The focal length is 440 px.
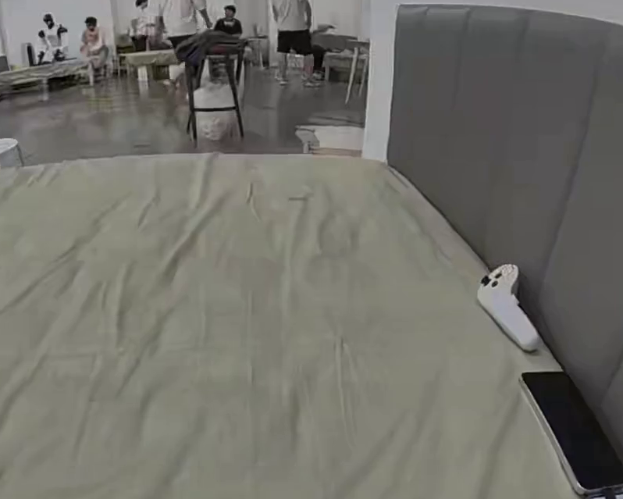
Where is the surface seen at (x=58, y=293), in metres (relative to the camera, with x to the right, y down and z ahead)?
(-0.299, 0.043, 0.469)

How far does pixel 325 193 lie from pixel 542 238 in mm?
413

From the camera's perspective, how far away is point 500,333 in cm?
51.8

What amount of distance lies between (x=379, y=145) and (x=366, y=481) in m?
1.208

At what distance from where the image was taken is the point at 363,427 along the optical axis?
35.8cm

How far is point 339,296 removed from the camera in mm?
533

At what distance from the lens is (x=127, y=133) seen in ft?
11.134

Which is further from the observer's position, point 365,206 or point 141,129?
point 141,129

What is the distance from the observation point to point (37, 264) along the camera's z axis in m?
0.525

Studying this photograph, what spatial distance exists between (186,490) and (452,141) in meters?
0.699

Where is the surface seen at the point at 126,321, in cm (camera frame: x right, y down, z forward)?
(-19.5, 7.3, 43.6)

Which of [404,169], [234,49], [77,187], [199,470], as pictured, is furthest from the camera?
[234,49]

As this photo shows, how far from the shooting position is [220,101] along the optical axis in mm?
3019

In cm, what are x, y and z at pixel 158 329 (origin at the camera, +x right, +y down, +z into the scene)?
(-15.6, 8.0, 43.3)

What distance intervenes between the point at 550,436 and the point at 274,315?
0.313 m

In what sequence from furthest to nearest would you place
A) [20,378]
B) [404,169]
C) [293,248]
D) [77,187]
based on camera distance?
[404,169] > [77,187] > [293,248] > [20,378]

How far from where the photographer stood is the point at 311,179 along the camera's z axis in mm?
909

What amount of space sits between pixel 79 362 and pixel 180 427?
0.132 metres

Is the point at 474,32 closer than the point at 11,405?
No

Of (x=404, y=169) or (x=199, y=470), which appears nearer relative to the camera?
(x=199, y=470)

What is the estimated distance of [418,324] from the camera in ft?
1.655

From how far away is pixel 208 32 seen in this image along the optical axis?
9.297 ft

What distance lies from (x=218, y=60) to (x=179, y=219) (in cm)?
264.7
